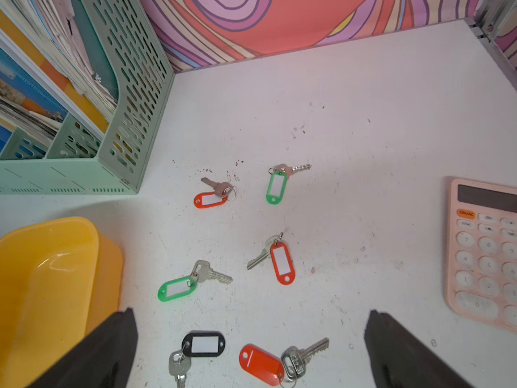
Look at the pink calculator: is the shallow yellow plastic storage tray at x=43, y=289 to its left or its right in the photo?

Left

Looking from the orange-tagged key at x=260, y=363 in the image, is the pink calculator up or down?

Up

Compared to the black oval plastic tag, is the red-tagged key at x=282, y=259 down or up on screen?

Up

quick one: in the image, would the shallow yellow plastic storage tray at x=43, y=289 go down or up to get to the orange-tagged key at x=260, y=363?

Down

